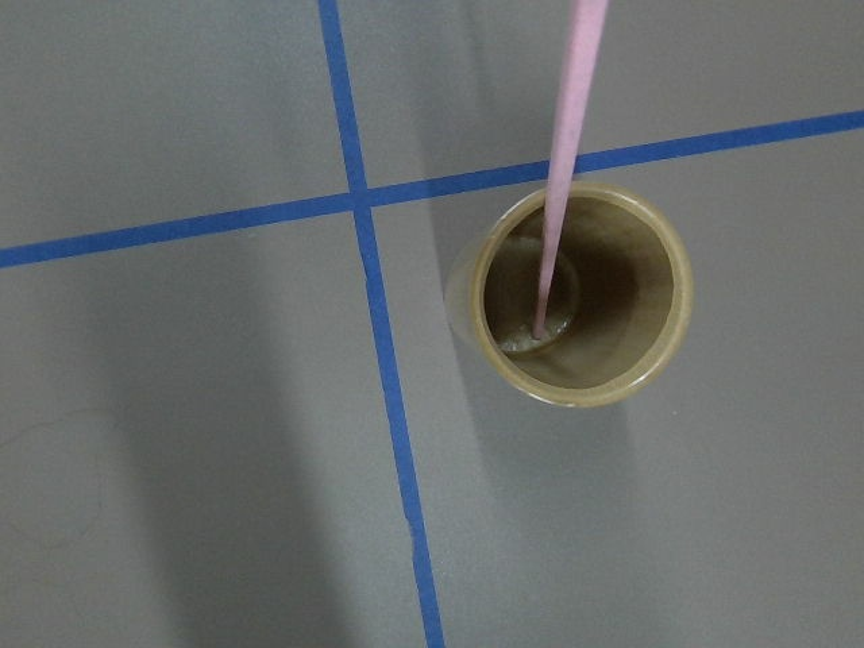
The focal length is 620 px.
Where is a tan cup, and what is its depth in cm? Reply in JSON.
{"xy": [623, 284], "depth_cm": 28.3}
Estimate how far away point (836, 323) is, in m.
0.363
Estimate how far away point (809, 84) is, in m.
0.353
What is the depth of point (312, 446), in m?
0.351
